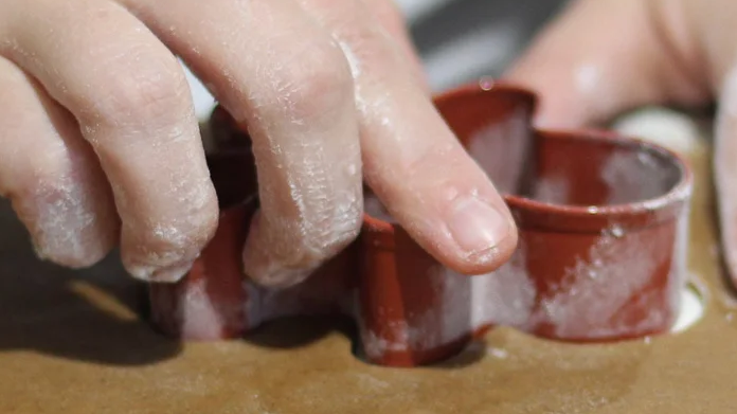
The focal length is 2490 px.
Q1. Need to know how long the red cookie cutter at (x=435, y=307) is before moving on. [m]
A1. 0.09

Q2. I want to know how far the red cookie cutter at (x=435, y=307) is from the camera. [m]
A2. 0.42

